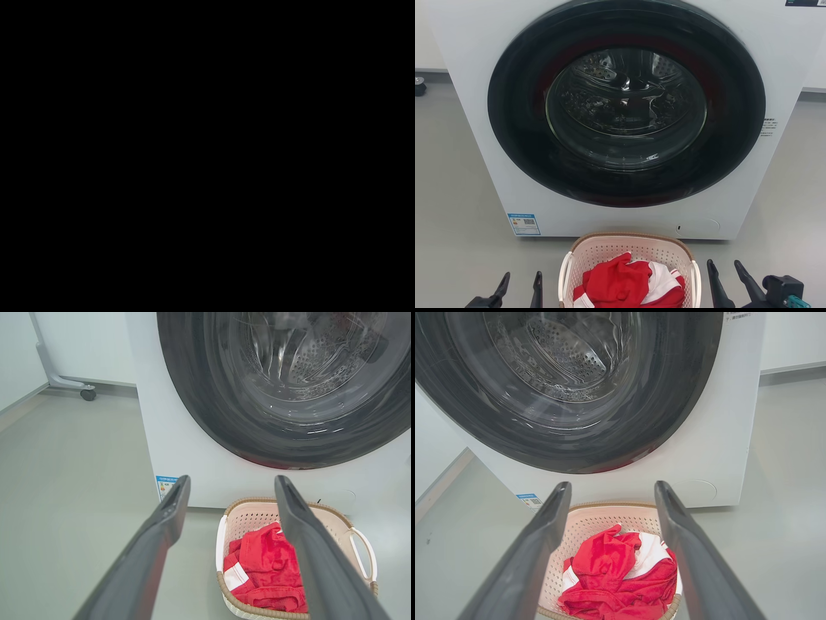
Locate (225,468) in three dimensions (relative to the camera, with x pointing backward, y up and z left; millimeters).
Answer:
(-505, -5, -51)

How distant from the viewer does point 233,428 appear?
0.403 m

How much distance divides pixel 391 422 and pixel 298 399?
7.43 inches

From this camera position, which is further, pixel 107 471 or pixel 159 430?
pixel 107 471

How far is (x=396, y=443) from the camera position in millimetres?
406

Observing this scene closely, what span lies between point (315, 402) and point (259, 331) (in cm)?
17.2

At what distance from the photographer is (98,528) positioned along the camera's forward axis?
60.1 cm

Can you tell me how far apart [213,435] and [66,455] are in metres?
0.674

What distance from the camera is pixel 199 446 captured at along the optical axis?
1.550 feet

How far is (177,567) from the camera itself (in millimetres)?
522

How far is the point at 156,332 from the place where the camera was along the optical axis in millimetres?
337

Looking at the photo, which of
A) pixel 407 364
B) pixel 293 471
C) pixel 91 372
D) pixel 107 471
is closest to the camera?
pixel 407 364

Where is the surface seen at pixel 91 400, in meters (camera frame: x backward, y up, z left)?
(-1.190, 0.350, 0.602)

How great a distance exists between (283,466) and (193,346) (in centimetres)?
28.9

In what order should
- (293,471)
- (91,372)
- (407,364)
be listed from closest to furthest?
(407,364) → (293,471) → (91,372)

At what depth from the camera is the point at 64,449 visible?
85.6cm

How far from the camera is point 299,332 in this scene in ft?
1.141

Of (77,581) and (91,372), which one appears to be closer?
(77,581)

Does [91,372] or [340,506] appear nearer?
[340,506]

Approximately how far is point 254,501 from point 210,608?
263mm

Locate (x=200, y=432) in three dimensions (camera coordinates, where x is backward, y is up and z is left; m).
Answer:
(-0.446, 0.069, 0.008)

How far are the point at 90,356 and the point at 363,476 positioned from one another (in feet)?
4.133

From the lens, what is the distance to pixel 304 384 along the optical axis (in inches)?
15.51
